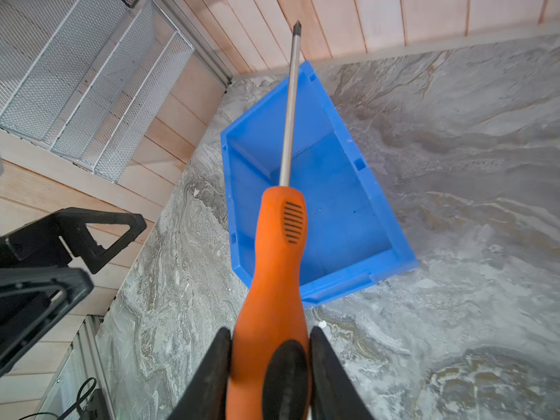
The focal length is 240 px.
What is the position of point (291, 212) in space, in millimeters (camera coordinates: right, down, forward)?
(4, 1, 95)

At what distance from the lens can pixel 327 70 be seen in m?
0.436

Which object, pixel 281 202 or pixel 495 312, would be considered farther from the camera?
pixel 495 312

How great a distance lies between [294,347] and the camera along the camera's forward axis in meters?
0.077

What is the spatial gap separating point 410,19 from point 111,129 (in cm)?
61.0

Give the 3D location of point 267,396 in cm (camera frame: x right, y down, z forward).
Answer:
(-0.4, 5.0, 6.8)

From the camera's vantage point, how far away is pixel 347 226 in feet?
0.981

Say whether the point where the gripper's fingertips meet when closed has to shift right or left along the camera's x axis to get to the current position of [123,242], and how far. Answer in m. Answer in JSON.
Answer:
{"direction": "left", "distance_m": 0.149}

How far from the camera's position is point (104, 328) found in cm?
52.8

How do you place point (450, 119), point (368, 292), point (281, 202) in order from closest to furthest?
point (281, 202) → point (368, 292) → point (450, 119)

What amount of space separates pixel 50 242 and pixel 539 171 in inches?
17.58

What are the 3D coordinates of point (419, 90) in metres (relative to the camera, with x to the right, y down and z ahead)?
(0.184, -0.150, 0.320)

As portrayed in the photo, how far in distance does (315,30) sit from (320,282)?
43.5cm

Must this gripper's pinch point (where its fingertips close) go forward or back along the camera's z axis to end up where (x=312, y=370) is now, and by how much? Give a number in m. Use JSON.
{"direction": "back", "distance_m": 0.018}

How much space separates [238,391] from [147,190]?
68.2 centimetres

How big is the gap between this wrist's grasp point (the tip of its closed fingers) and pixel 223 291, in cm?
30.2

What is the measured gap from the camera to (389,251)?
0.214 metres

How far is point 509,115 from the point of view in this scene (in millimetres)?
255

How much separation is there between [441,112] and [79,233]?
41.5 cm

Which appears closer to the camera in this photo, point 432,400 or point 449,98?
point 432,400

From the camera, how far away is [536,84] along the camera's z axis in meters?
0.252

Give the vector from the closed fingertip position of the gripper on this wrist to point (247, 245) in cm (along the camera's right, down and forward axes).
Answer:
(-3.0, -1.3, 15.8)

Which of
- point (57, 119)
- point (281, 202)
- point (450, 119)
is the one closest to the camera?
point (281, 202)

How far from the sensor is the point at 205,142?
58.9 centimetres

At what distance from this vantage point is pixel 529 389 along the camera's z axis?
0.606ft

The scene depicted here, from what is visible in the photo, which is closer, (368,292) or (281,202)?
(281,202)

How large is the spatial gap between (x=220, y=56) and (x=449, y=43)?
1.750 ft
